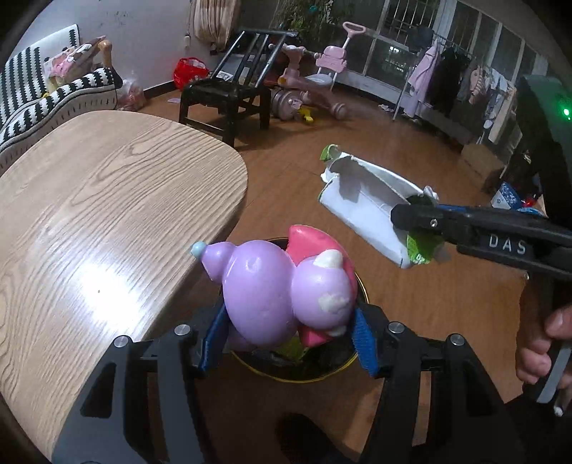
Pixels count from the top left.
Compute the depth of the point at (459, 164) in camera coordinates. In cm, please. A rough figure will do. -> 171 centimeters.
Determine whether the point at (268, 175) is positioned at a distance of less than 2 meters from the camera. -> Yes.
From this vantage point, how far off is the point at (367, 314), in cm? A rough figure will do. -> 9 centimeters.
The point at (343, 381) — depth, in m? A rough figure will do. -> 0.45 meters.
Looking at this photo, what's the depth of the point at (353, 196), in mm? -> 166 millimeters.
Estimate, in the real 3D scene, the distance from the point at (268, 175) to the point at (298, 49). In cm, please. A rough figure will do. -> 82 centimeters.
